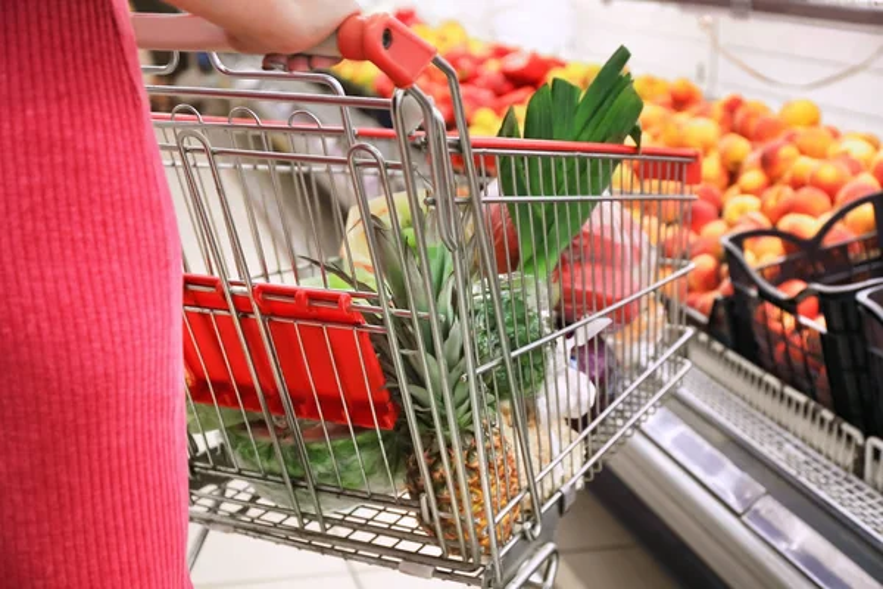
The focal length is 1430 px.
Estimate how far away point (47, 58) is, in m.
1.064
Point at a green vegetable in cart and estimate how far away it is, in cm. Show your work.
Location: (565, 174)
Opposite edges: (524, 271), (621, 47)
Size in the image = sqrt((621 - 524)^2 + (271 - 47)^2) = 244 px
Physical size: about 27.2 cm
Distance = focal length * physical size / size in the image = 1430 * 27.2 / 244 = 159.4 cm
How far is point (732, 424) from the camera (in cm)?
201.3
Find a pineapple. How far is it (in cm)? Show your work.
Location: (431, 396)
Opposite edges: (393, 220), (484, 552)
Size in the image = sqrt((484 - 393)^2 + (552 - 220)^2) = 344 px
Physical size: about 33.9 cm
Distance = focal length * physical size / size in the image = 1430 * 33.9 / 344 = 140.9 cm
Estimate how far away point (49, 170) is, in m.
1.070
